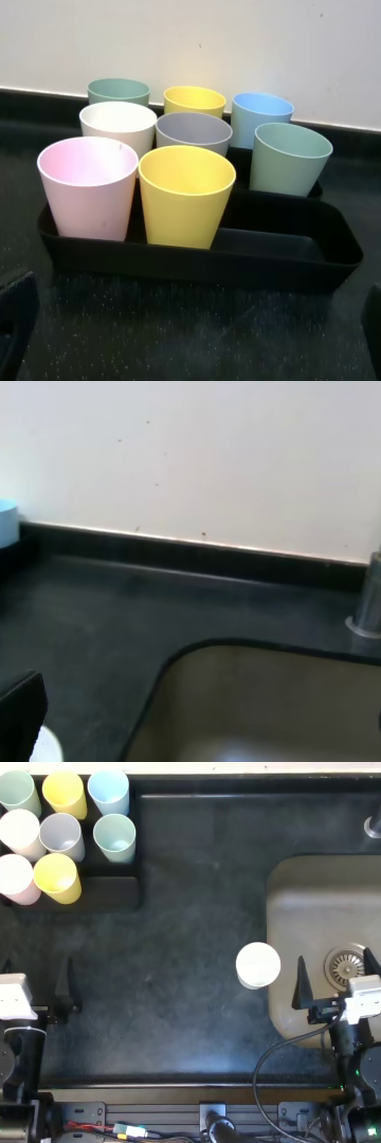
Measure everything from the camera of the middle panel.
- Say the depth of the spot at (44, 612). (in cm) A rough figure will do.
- about 43 cm
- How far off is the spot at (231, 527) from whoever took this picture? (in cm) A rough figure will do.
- about 50 cm
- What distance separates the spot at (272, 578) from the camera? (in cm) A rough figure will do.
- about 50 cm
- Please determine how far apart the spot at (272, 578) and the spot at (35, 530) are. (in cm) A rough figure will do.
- about 37 cm
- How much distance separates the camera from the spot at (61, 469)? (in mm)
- about 512 mm
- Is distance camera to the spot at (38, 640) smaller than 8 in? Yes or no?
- no
